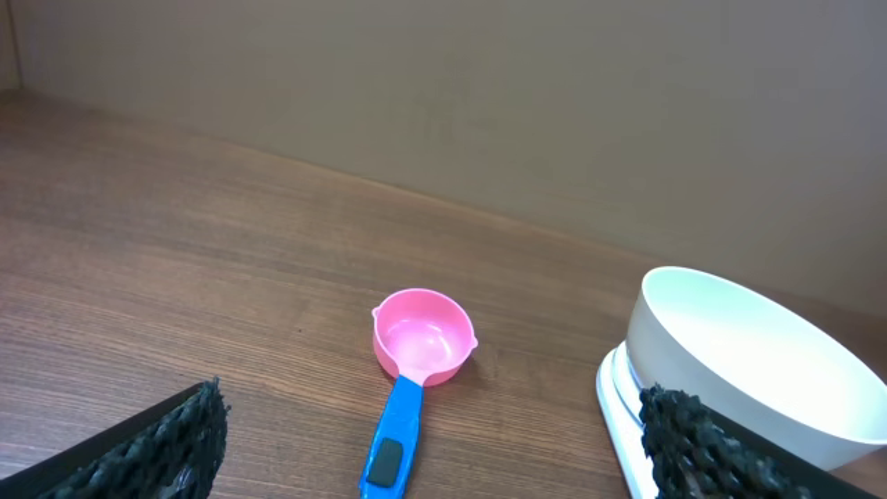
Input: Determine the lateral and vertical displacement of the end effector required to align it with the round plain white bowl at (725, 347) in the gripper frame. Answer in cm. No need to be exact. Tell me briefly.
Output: Move 24 cm right and 17 cm down.
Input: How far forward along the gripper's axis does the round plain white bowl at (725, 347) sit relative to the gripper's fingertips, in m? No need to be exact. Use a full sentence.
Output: Projected onto the approach axis, the distance from the fingertips to the round plain white bowl at (725, 347) comes to 0.24 m.
